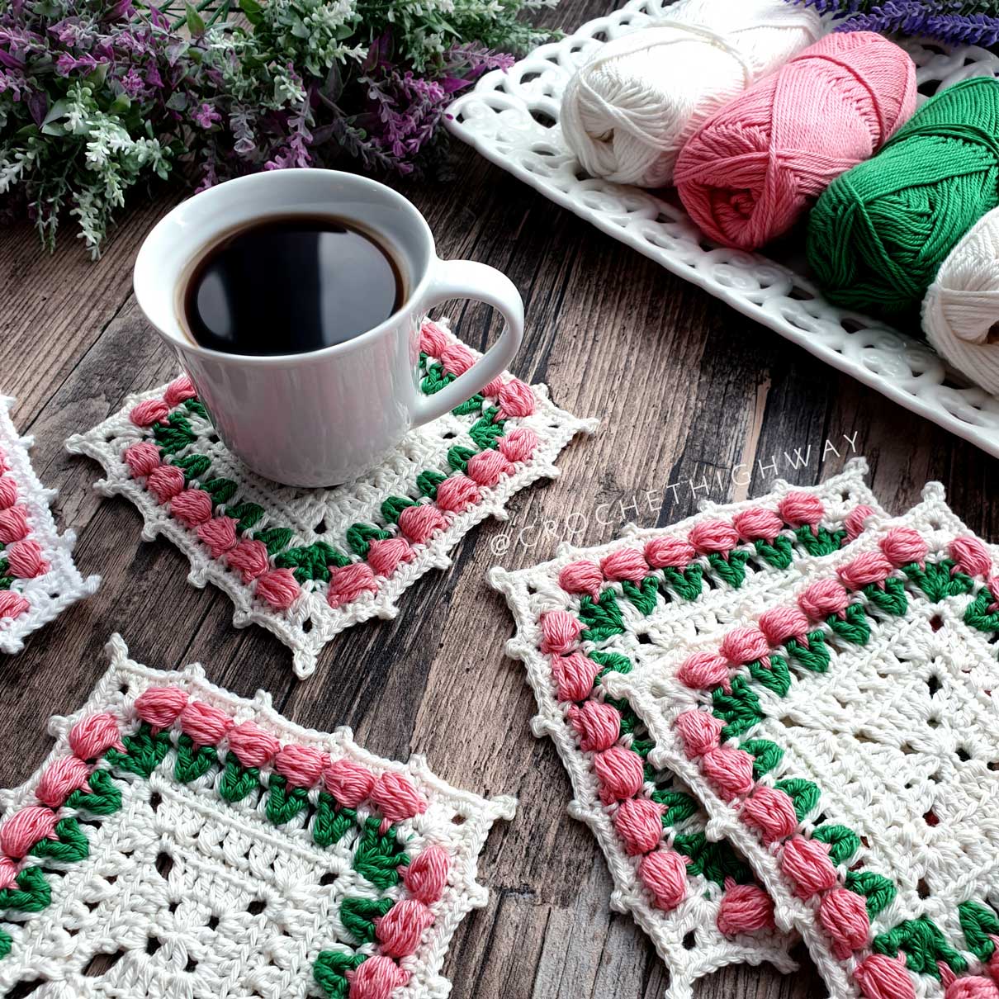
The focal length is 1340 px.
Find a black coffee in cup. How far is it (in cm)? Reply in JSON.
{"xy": [290, 286], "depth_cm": 38.7}
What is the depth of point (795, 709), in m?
0.383
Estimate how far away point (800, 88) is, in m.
0.468
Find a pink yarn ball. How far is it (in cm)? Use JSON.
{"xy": [793, 137], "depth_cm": 45.7}
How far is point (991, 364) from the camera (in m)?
0.428
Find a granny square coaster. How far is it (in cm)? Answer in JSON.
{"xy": [329, 527], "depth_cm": 41.5}
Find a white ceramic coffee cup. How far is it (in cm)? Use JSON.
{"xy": [337, 379], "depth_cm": 36.5}
